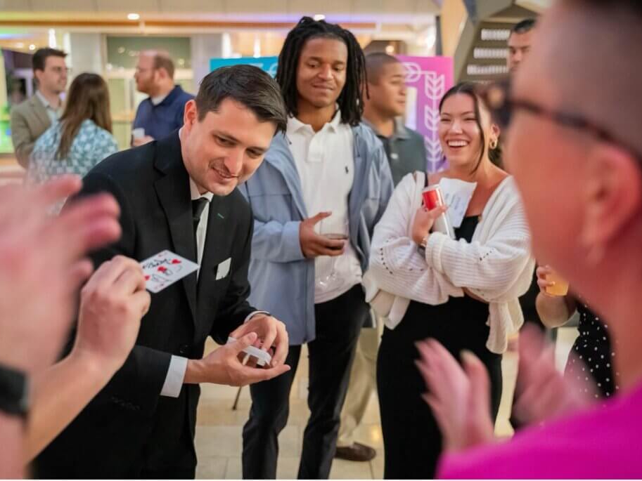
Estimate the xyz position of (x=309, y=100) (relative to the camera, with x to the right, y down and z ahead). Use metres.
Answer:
(-0.05, -0.57, 2.69)

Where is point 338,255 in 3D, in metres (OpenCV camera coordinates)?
(0.07, 0.06, 2.53)

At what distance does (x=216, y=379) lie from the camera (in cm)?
172

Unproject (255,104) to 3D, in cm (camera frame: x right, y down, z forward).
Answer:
(-18, -38, 187)

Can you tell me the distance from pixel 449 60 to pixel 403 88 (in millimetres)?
1259

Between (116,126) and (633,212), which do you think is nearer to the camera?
(633,212)

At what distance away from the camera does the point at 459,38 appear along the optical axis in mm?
9430

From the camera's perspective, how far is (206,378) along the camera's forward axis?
1715 mm

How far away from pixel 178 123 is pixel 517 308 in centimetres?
306

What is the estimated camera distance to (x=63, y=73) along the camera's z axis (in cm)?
498

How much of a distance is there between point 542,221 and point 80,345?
0.73 meters

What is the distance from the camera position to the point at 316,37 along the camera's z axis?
2.65 m

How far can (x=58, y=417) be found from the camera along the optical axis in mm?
1042

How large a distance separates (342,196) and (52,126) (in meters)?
2.87

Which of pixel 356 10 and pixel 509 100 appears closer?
pixel 509 100

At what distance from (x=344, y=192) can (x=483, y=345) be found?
33.6 inches

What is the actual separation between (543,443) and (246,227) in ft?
5.02

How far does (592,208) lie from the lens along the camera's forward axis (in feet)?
1.88

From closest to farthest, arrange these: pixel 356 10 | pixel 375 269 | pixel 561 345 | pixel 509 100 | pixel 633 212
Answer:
1. pixel 633 212
2. pixel 509 100
3. pixel 375 269
4. pixel 561 345
5. pixel 356 10

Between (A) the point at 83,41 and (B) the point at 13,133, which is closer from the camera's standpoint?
(B) the point at 13,133

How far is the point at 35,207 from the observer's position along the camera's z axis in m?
0.67

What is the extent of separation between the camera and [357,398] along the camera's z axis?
139 inches

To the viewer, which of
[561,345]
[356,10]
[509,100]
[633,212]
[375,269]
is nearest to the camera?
[633,212]
